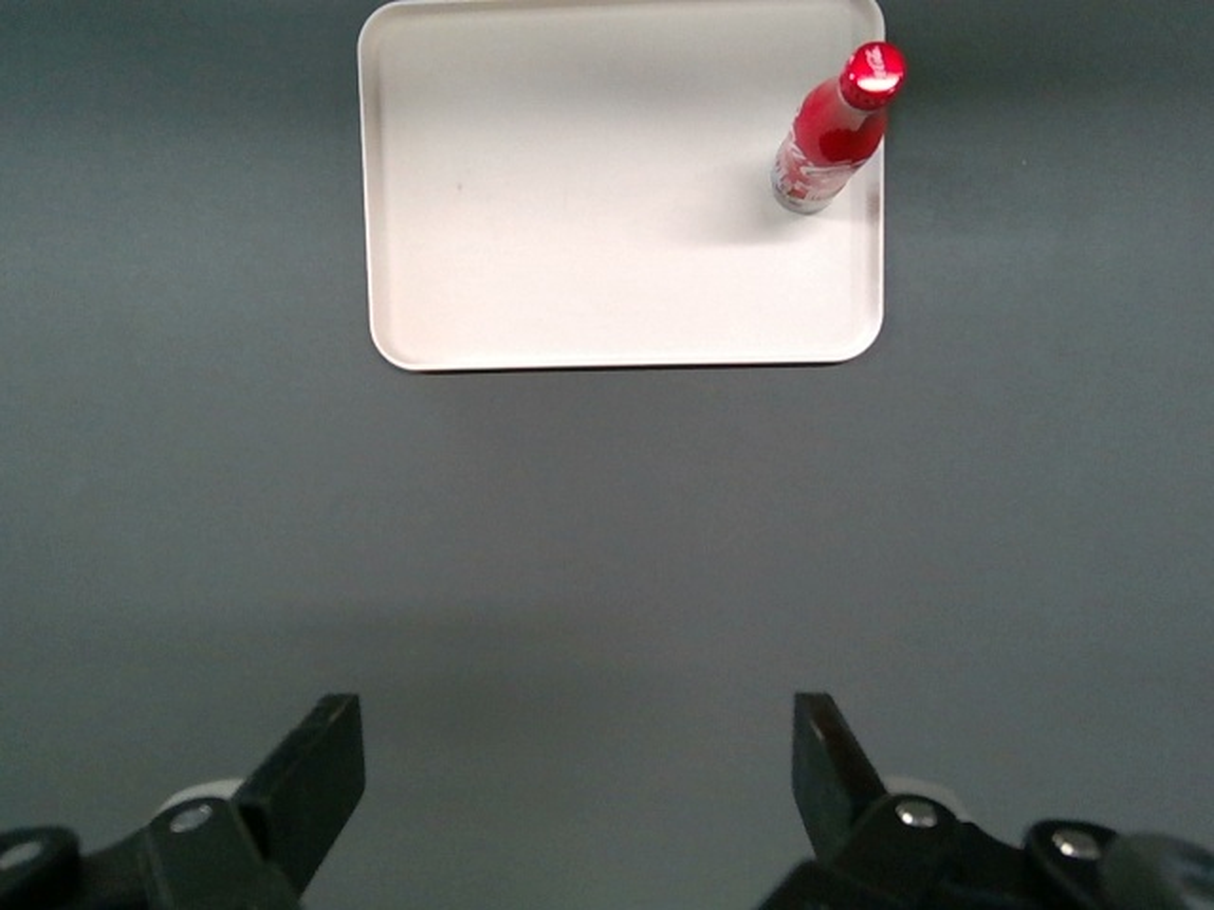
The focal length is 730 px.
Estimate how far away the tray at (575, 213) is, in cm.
53.3
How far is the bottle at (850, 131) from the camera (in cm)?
39.9
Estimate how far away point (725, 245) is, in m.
0.535
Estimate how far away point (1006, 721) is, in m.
0.564
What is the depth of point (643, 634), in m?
0.567
